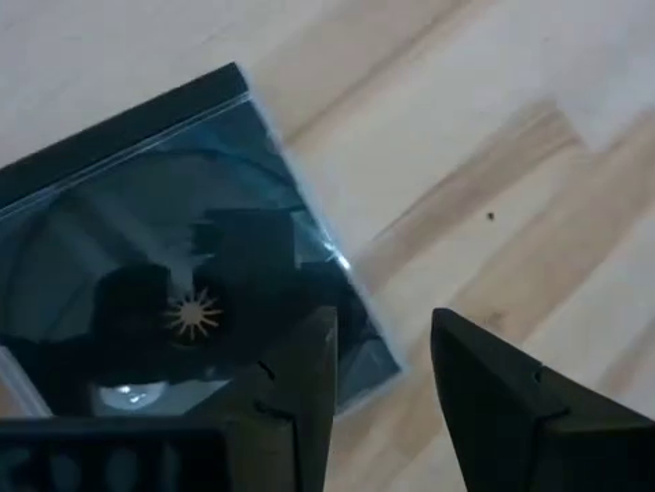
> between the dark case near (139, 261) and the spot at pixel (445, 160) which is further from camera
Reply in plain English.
Depth comparison of the dark case near (139, 261) and the spot at pixel (445, 160): the farther is the spot at pixel (445, 160).
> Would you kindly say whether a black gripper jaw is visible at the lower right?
Yes, it is.
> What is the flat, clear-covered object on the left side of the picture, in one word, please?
Case
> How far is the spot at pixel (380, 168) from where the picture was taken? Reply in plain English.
Judging by eye, the spot at pixel (380, 168) is 7.4 in from the camera.
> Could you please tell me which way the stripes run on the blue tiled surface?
It's pale wood, not blue tile.
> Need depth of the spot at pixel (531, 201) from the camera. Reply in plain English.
The z-distance from the camera to the spot at pixel (531, 201) is 8.0 in.
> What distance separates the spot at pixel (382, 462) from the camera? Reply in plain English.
Seen from the camera, the spot at pixel (382, 462) lies at a depth of 7.4 in.
